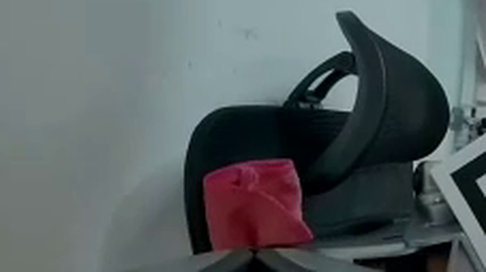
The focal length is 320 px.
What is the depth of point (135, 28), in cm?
27.1
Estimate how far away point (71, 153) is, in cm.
23.3
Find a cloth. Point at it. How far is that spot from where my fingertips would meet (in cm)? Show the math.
Where the fingertips would meet: pixel (271, 239), depth ≈ 11.0 cm
Cloth: pixel (253, 204), depth ≈ 19.1 cm
Forward = object depth − fingertip depth = 19.1 − 11.0 = 8.1 cm
Right of the fingertips ≈ -0.6 cm
Down from the fingertips ≈ 1.6 cm
Distance = √(forward² + right² + down²) = √(8.1² + (-0.6)² + 1.6²) = 8.3 cm
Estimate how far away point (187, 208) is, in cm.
19.5
